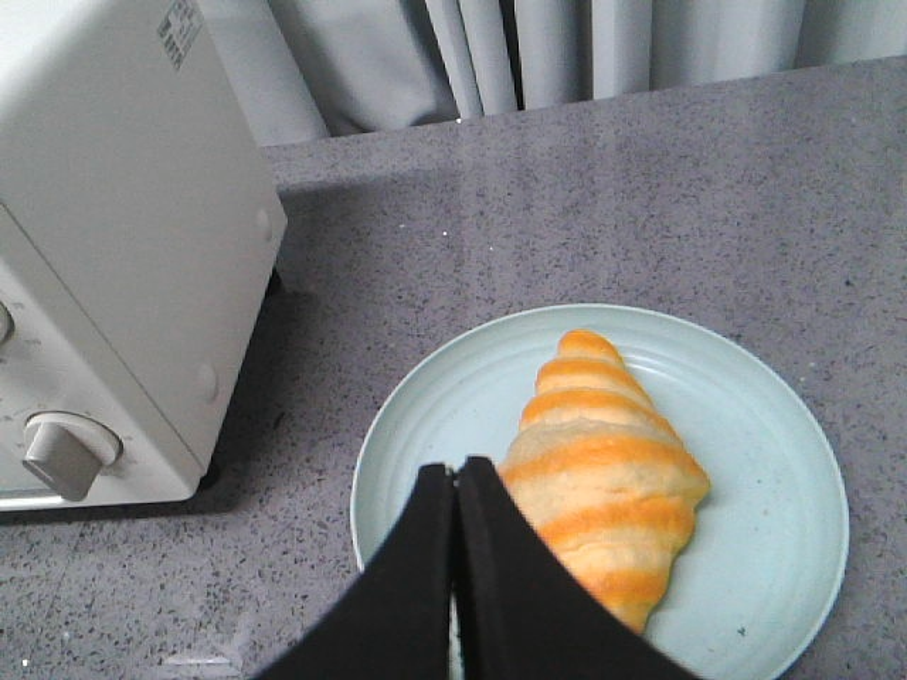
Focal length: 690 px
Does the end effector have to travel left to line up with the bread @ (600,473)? no
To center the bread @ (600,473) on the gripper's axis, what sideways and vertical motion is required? right: 57 millimeters / down: 80 millimeters
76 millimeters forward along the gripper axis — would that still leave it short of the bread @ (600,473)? yes
